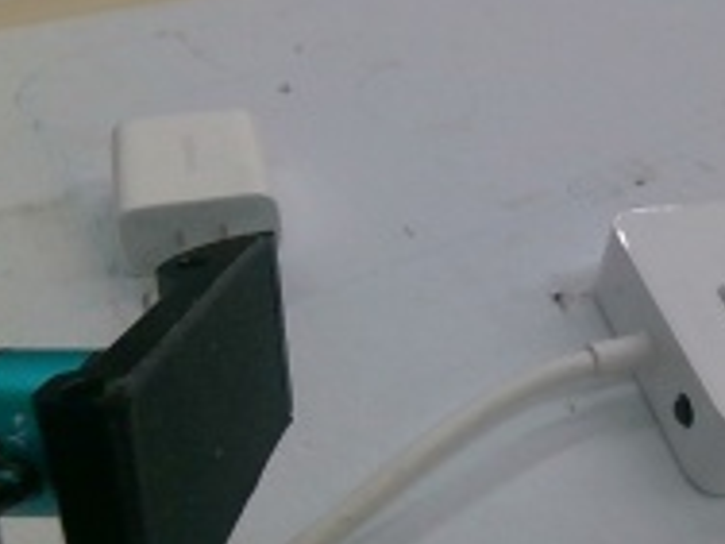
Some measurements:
How far do you reckon the spot at pixel <9, 480> is from the spot at pixel <464, 329>?
A. 9.5 centimetres
B. 18.8 centimetres
C. 2.4 centimetres
D. 4.8 centimetres
B
How much distance separates the camera from the spot at pixel <9, 480>?
A. 4.3 centimetres
B. 8.0 centimetres
B
Please tell me the depth of the spot at pixel <318, 329> as seen from the camera.
A. 15.4 centimetres
B. 43.5 centimetres
C. 25.8 centimetres
D. 9.1 centimetres
C
